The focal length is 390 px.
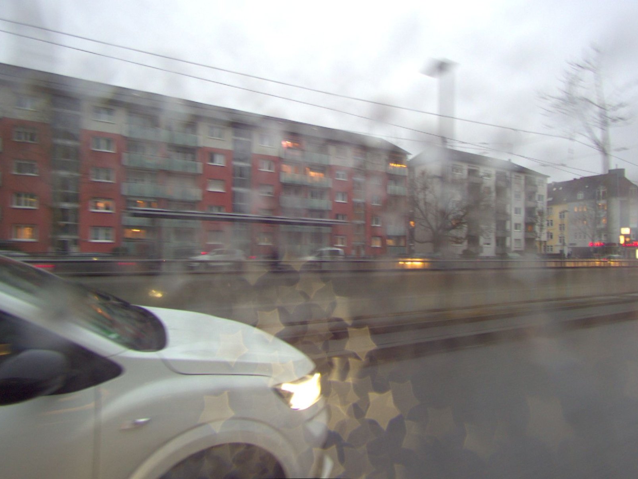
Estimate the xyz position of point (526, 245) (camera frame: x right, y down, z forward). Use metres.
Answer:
(36.23, 1.06, 69.81)

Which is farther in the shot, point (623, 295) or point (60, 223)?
point (60, 223)

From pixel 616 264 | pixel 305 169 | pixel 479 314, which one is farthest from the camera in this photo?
pixel 305 169

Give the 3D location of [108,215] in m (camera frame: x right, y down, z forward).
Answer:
(-19.17, -2.10, 35.12)

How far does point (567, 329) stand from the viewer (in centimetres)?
716

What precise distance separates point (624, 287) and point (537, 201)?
70.1 m

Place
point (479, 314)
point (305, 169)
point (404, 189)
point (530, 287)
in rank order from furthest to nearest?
point (404, 189) → point (305, 169) → point (530, 287) → point (479, 314)

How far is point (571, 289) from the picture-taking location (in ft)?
29.5

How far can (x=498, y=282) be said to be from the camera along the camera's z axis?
7.78 m

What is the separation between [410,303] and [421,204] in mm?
58855

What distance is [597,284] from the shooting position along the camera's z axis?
10.0 metres

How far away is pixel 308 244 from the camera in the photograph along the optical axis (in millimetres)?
19967

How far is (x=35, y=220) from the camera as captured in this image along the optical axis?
32.4 m

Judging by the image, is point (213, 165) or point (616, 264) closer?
point (616, 264)

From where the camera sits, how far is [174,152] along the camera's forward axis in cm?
3940

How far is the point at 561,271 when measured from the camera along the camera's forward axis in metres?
8.88

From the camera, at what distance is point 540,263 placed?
8.68 meters

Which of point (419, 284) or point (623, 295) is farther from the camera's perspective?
point (623, 295)

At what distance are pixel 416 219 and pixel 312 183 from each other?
23573 mm

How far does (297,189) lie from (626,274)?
38.2m

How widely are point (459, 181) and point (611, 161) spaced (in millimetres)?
44726

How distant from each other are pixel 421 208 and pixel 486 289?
57.3 meters

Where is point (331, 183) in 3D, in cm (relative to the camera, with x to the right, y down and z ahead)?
(154, -667, 4838)
